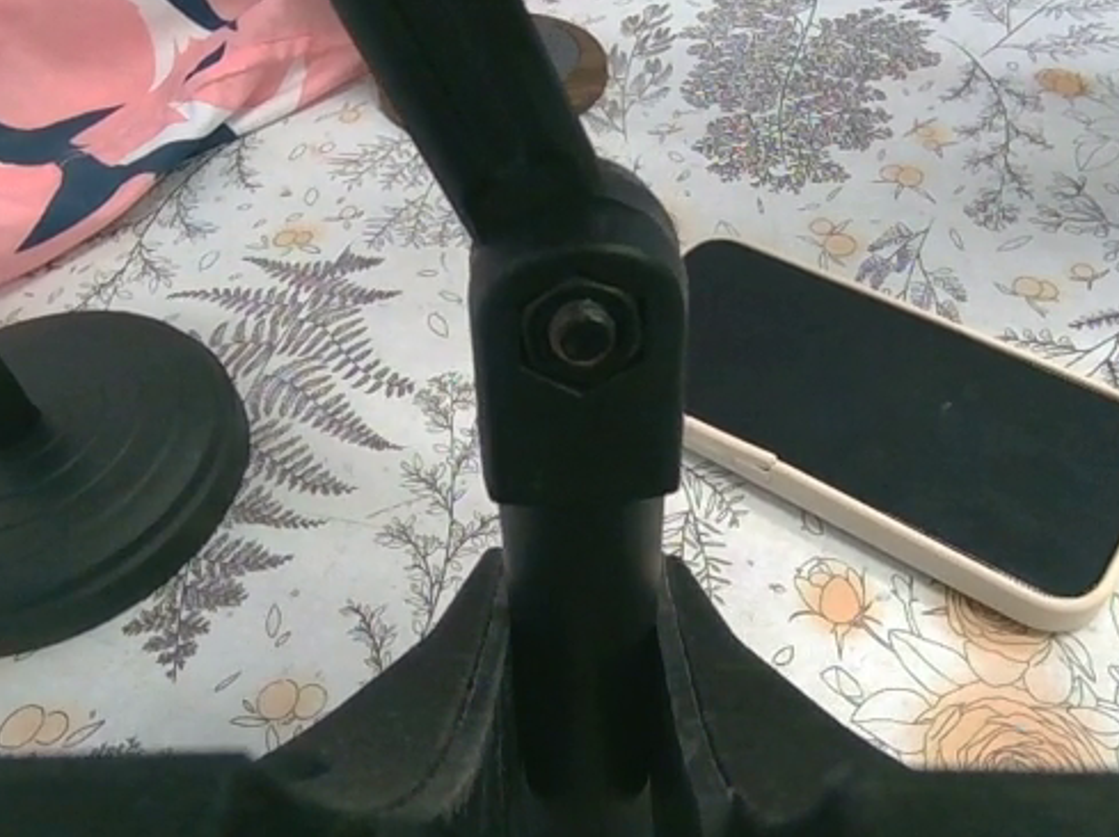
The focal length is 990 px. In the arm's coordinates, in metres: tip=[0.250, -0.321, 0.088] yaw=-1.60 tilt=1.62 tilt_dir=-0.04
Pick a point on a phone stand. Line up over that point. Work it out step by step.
Phone stand: at (580, 810)
Where the gripper would land: (594, 573)
Offset right in the image ≈ -0.001 m
Offset up in the image ≈ -0.039 m
Image right, in the arm's axes = (cos(yaw), sin(yaw)) = (cos(-1.60), sin(-1.60)) = (-0.029, -1.000)
Image up, in the arm's axes = (-sin(yaw), cos(yaw)) = (1.000, -0.029)
Move = offset right * image right + offset up * image up = -0.001 * (-0.029, -1.000) + (-0.039) * (1.000, -0.029) = (-0.039, 0.002) m
Goal = tip + move = (0.250, -0.321) + (-0.039, 0.002) = (0.211, -0.319) m
Length of the move = sqrt((-0.039)^2 + 0.002^2) = 0.039 m
Already lined up (within 0.02 m)? 0.039 >= 0.02, so no
